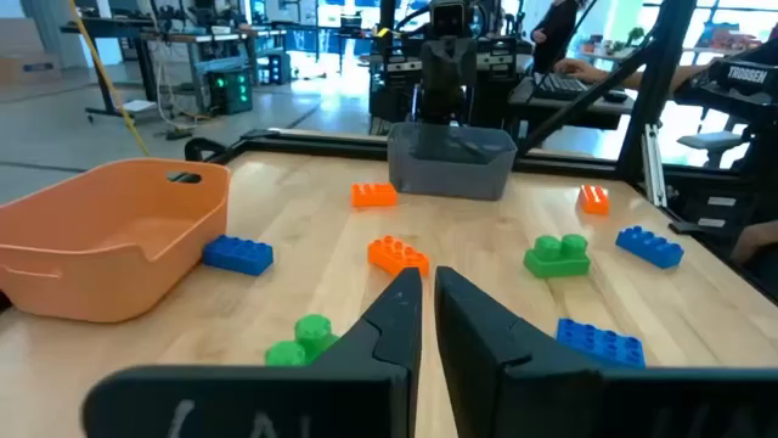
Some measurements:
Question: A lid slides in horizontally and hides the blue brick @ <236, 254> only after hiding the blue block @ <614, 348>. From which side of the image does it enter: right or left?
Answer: right

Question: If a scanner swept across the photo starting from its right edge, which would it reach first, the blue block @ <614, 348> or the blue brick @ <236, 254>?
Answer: the blue block

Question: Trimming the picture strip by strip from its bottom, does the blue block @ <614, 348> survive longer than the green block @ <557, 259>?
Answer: no

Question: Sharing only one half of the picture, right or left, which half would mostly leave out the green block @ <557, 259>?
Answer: left

